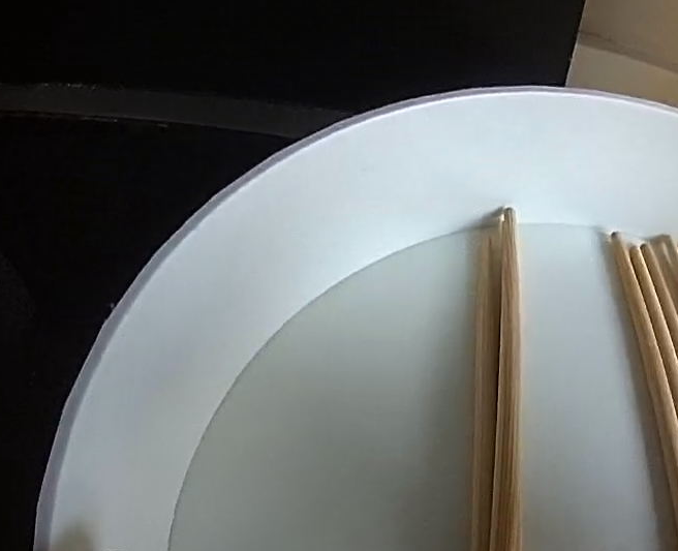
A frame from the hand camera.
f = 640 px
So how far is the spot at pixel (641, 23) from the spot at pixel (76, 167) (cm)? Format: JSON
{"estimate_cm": 29.9}

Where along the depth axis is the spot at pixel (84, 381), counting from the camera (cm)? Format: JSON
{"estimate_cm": 13.0}

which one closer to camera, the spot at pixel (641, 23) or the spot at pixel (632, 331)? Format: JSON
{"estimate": "spot at pixel (632, 331)"}

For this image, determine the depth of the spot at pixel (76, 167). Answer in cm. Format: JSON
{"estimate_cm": 30.4}

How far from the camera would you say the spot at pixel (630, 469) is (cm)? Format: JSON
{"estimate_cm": 17.1}

